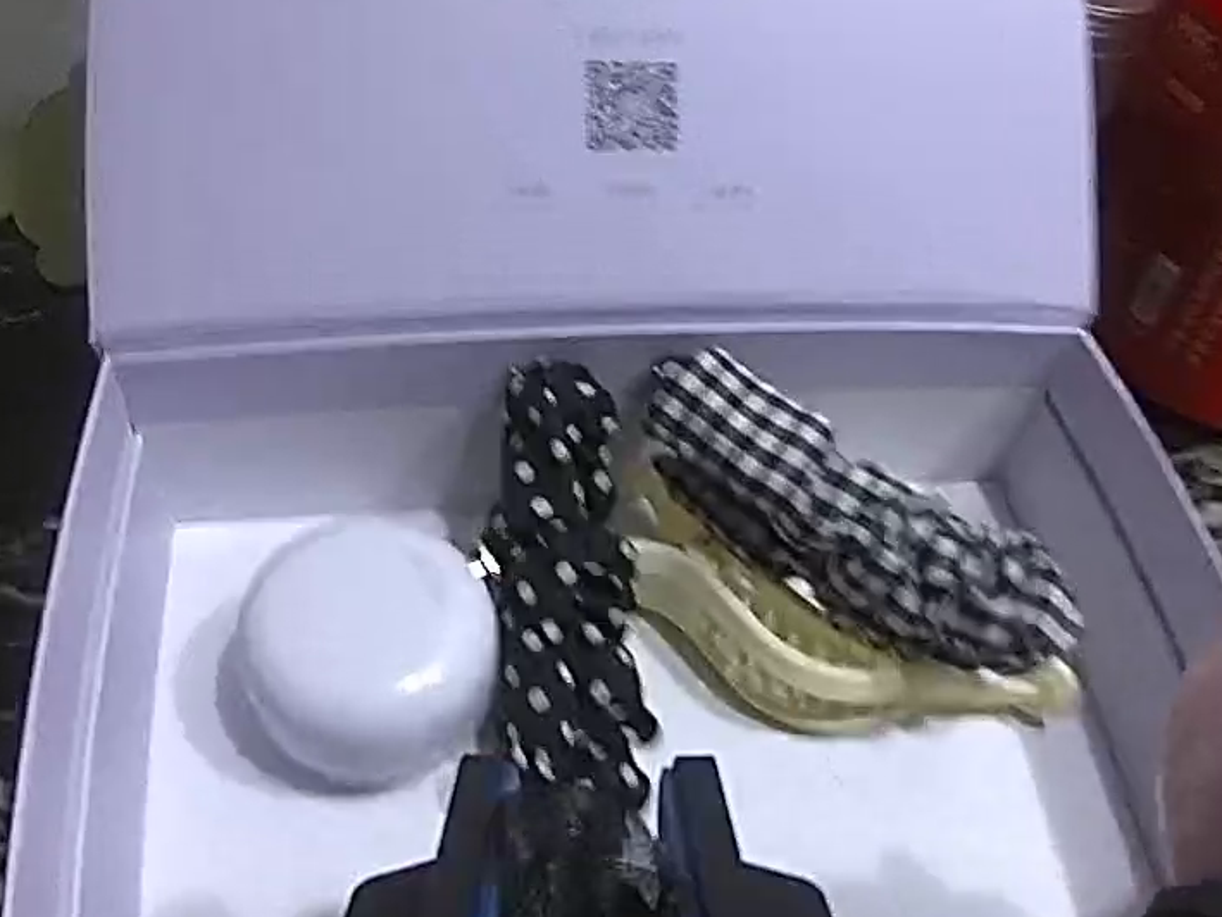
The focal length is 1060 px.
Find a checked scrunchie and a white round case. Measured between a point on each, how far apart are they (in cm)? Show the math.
Checked scrunchie: at (848, 502), depth ≈ 19.4 cm
White round case: at (361, 652), depth ≈ 18.6 cm
Offset across the image ≈ 9.3 cm
Depth offset = 19.4 − 18.6 = 0.8 cm
Distance = √(offset across the image² + depth offset²) = √(9.3² + 0.8²) = 9.3 cm
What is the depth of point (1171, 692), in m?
0.199
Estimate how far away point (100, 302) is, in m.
0.196
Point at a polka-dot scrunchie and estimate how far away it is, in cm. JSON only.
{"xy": [564, 571], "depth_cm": 19.7}
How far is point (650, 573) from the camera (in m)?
0.222
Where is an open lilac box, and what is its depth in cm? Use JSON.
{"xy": [56, 778], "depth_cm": 15.2}
